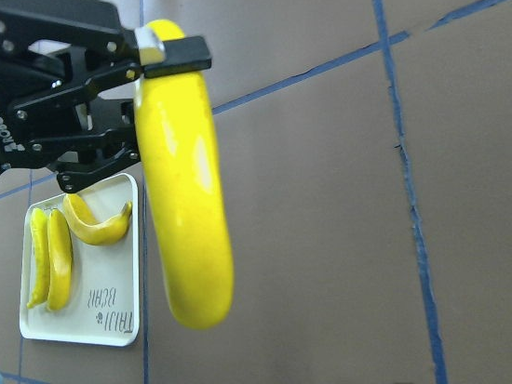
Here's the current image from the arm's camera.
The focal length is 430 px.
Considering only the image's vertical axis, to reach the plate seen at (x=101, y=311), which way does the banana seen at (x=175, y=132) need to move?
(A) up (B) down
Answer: (B) down
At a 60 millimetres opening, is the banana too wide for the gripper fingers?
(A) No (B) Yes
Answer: (A) No
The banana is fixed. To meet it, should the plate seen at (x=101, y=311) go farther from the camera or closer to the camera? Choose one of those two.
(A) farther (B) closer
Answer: (B) closer
